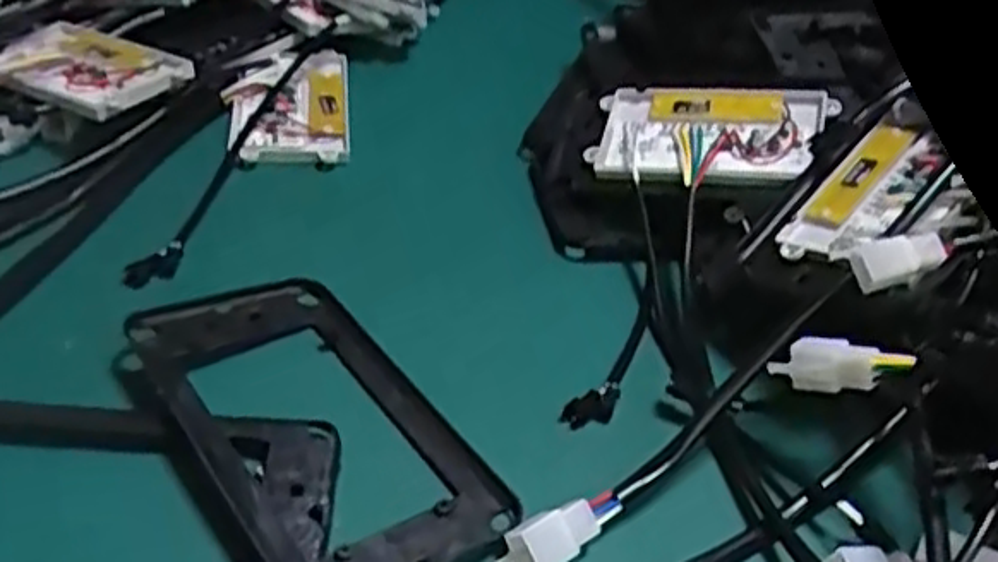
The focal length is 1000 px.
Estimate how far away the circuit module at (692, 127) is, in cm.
49.4
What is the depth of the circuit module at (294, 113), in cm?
53.1
